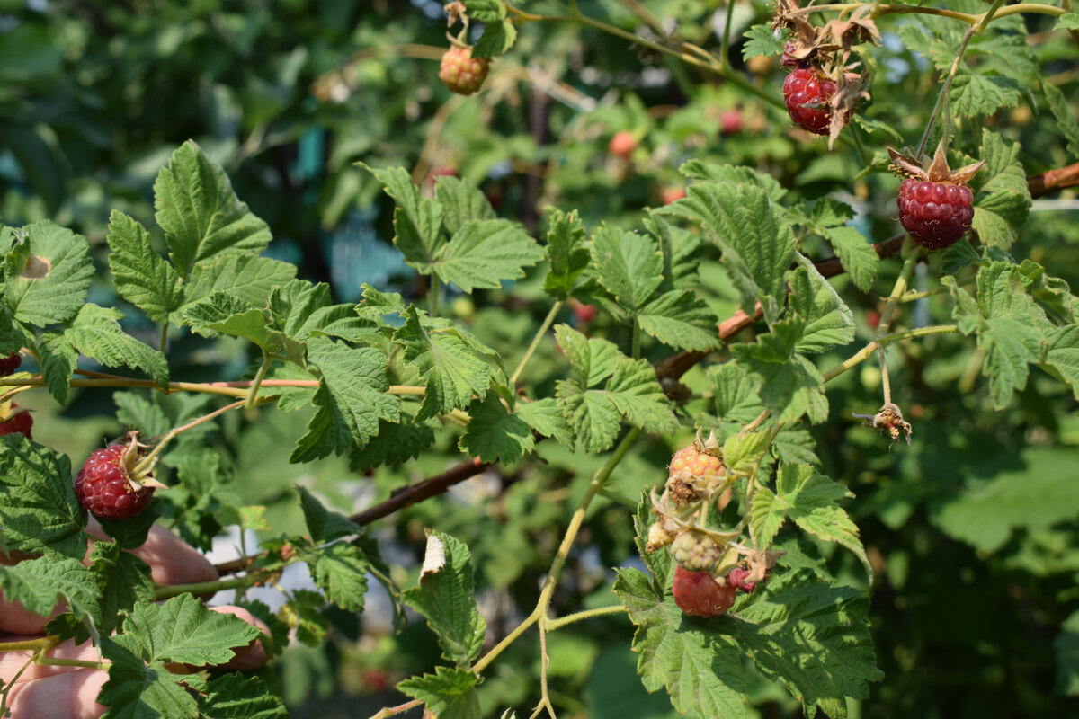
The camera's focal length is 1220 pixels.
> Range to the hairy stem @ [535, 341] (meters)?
Its depth is about 0.326 meters.
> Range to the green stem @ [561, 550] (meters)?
Its depth is about 0.288 meters.
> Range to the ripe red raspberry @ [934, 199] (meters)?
Its depth is about 0.276 meters.
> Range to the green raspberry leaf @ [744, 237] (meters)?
Its depth is about 0.273 meters.
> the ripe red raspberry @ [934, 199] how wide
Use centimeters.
About 2.1 centimeters across.
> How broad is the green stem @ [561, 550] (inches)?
Close to 0.1 inches.
